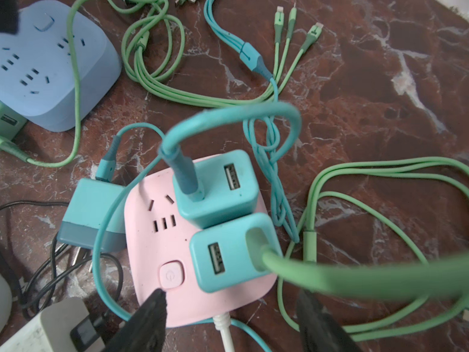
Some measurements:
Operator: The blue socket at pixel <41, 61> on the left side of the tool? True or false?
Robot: True
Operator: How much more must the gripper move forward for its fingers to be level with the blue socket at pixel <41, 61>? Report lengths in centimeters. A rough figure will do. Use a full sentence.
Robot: In the gripper's forward direction, the gap from the tips to the blue socket at pixel <41, 61> measures 14 centimeters.
